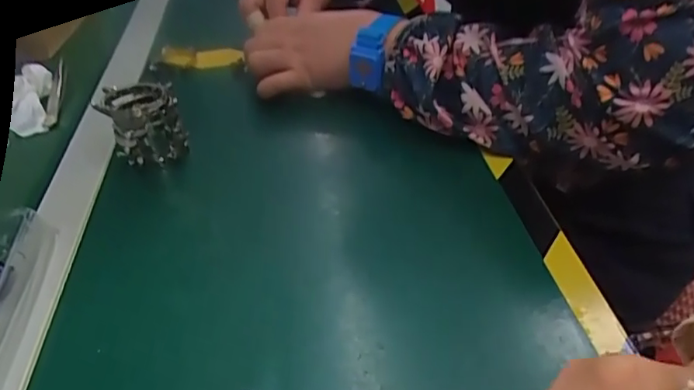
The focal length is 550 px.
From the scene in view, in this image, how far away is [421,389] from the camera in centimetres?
49.7

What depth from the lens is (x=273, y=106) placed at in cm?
47.9

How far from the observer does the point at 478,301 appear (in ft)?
1.574

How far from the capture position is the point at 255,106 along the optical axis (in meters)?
0.487

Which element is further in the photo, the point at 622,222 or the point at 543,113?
the point at 622,222

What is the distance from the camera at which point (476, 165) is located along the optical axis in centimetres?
40.8

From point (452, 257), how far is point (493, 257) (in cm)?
3.4

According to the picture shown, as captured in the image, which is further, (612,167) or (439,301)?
(439,301)

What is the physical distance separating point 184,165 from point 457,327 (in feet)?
0.893

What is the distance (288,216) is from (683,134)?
300 mm

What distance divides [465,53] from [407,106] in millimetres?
57

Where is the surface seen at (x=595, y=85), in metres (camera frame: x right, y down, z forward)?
(0.153, -0.067, 0.339)

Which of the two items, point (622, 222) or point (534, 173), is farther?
point (622, 222)

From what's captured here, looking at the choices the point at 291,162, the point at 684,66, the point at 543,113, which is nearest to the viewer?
the point at 684,66

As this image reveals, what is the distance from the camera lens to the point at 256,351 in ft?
1.636

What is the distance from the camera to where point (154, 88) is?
1.382ft

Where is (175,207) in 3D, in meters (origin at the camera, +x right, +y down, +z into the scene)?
(-0.139, 0.010, 0.445)

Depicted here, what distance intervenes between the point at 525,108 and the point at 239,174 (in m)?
0.238

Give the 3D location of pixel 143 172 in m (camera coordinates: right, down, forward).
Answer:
(-0.156, -0.017, 0.422)

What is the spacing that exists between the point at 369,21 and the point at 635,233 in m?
0.305

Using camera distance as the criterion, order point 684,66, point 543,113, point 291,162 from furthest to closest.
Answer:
point 291,162, point 543,113, point 684,66

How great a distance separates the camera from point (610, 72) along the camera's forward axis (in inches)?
13.30

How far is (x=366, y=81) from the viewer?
434 millimetres
